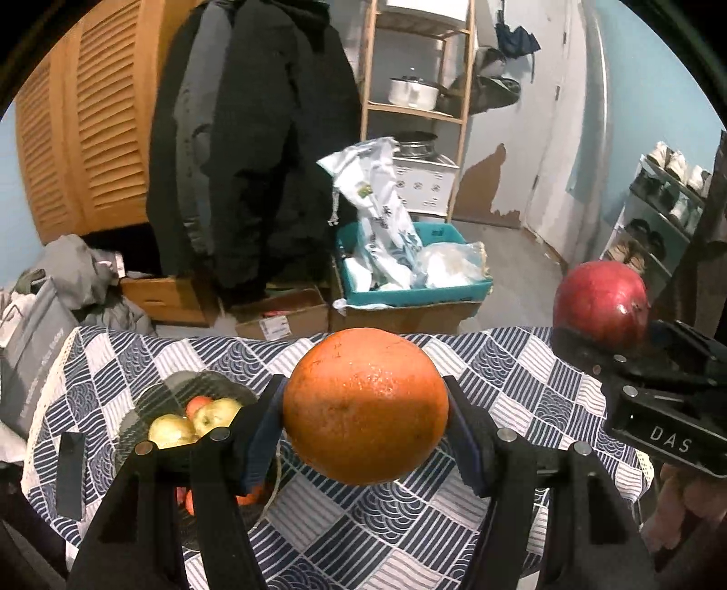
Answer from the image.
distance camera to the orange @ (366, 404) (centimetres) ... 8.4
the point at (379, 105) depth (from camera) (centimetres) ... 61.1
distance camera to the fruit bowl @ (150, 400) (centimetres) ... 31.5
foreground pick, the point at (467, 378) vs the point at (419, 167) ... point at (467, 378)
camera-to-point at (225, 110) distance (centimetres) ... 38.6
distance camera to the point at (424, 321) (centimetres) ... 65.4
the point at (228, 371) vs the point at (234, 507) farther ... point at (228, 371)
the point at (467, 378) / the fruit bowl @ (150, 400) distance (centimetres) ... 50.1
